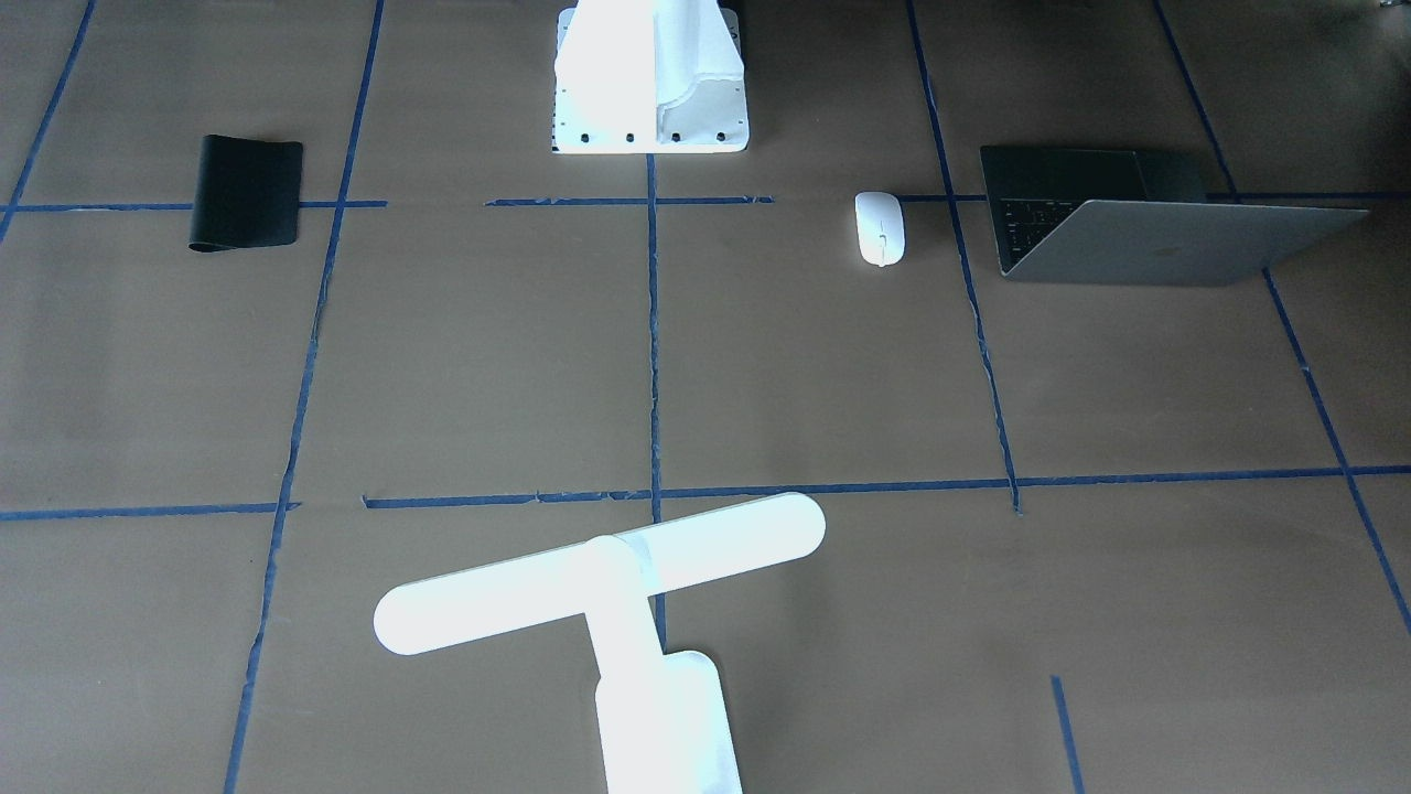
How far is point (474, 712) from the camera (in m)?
0.739
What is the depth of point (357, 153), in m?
1.009
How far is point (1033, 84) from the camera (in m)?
1.118
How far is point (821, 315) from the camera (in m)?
0.936
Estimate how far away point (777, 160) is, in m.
1.035
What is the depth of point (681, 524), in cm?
47.1
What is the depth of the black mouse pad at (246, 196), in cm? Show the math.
True size ≈ 13.1 cm
Edge pixels: (193, 192), (300, 199)
Size in the image = √((300 − 193)² + (199 − 192)²) = 107 px
Focal length ≈ 760 px
Distance from the camera = focal length × true size / size in the image = 760 × 13.1 / 107 = 93.0 cm
